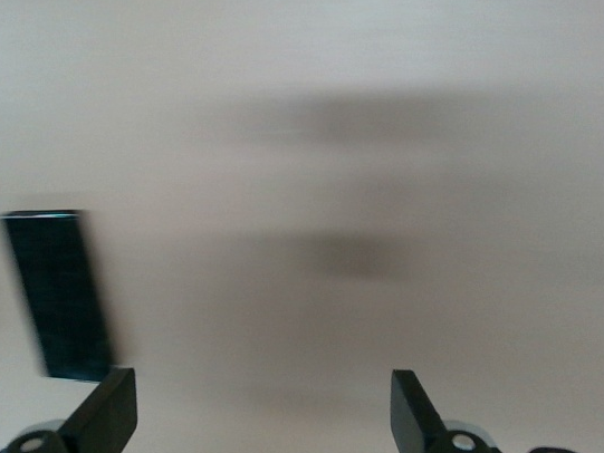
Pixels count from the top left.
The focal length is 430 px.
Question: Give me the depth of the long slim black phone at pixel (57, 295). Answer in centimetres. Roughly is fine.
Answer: 36 cm or so.

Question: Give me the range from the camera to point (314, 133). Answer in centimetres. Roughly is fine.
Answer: Maybe 28 cm.

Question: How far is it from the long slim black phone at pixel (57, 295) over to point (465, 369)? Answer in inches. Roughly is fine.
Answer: Just about 13 in.

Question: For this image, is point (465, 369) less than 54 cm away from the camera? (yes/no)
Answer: yes

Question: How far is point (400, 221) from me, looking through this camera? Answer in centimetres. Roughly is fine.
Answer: The depth is 29 cm.

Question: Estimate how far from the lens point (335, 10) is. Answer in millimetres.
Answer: About 252 mm.

